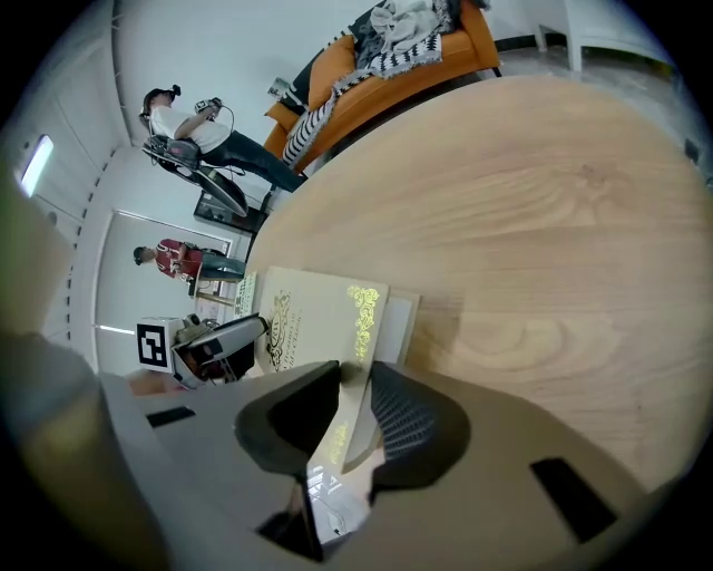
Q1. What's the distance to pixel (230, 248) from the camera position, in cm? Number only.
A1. 234.1

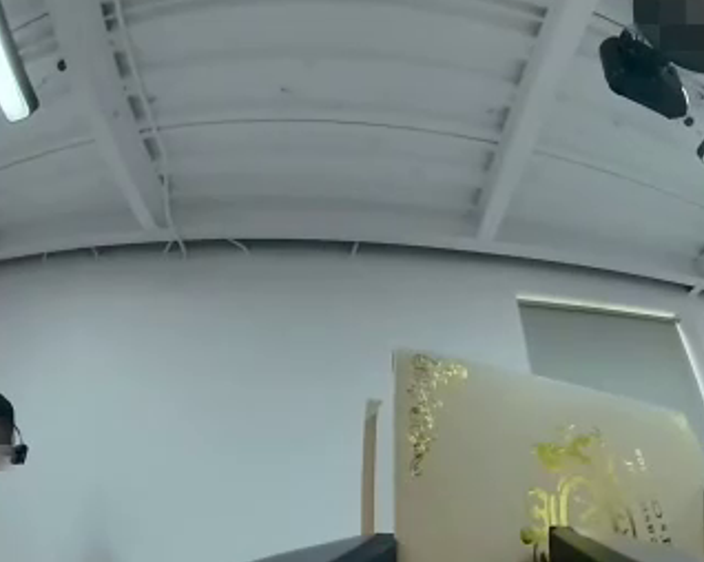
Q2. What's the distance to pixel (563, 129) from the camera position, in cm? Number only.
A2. 139.8

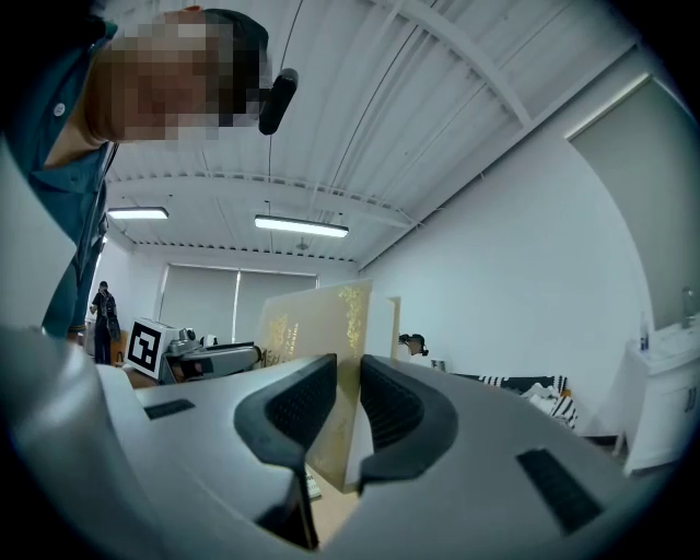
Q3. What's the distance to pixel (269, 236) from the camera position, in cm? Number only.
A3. 267.0

